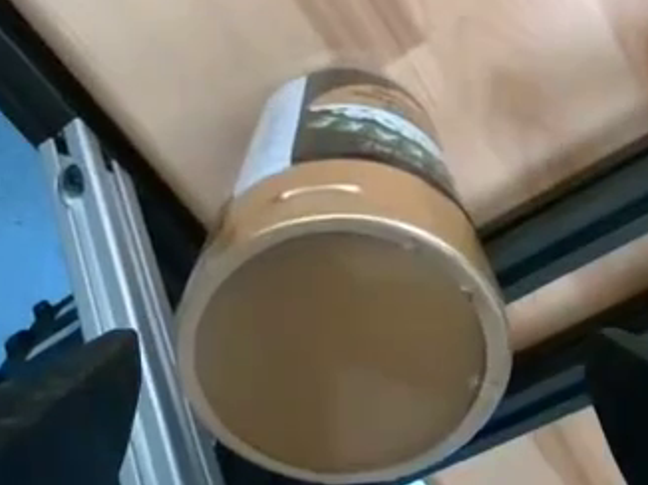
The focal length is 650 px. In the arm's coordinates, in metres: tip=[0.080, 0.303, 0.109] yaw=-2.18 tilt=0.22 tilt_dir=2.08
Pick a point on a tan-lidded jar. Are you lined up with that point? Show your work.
Tan-lidded jar: pixel (344, 346)
Going straight down, the gripper lands at: (375, 316)
Error right in the image ≈ -0.005 m
Error up in the image ≈ -0.007 m
Image right, in the arm's axes = (cos(yaw), sin(yaw)) = (cos(-2.18), sin(-2.18)) = (-0.572, -0.820)
Image up, in the arm's axes = (-sin(yaw), cos(yaw)) = (0.820, -0.572)
Move = error right * image right + error up * image up = -0.005 * (-0.572, -0.820) + (-0.007) * (0.820, -0.572) = (-0.003, 0.008) m
Goal = tip + move = (0.080, 0.303) + (-0.003, 0.008) = (0.077, 0.311) m
Distance to move = sqrt((-0.003)^2 + 0.008^2) = 0.009 m
Lined up (within 0.02 m)? 0.009 < 0.02, so yes
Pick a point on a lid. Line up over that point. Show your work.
Lid: pixel (340, 388)
Going straight down, the gripper lands at: (375, 316)
Error right in the image ≈ -0.005 m
Error up in the image ≈ -0.017 m
Image right, in the arm's axes = (cos(yaw), sin(yaw)) = (cos(-2.18), sin(-2.18)) = (-0.572, -0.820)
Image up, in the arm's axes = (-sin(yaw), cos(yaw)) = (0.820, -0.572)
Move = error right * image right + error up * image up = -0.005 * (-0.572, -0.820) + (-0.017) * (0.820, -0.572) = (-0.011, 0.014) m
Goal = tip + move = (0.080, 0.303) + (-0.011, 0.014) = (0.069, 0.317) m
Distance to move = sqrt((-0.011)^2 + 0.014^2) = 0.018 m
Already lined up (within 0.02 m)? 0.018 < 0.02, so yes
